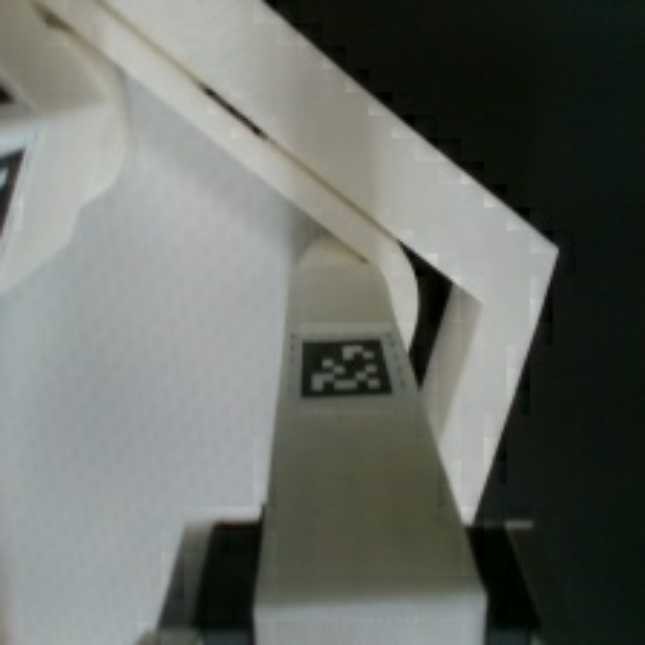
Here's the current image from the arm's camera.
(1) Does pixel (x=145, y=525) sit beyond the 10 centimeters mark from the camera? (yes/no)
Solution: yes
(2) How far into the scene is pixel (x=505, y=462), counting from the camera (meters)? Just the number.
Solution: 0.203
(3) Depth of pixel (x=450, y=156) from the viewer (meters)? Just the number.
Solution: 0.179
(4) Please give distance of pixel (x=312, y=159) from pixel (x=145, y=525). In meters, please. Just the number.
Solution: 0.121
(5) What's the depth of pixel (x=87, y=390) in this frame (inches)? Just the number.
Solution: 7.5
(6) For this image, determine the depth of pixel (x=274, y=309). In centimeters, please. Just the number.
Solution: 18.7
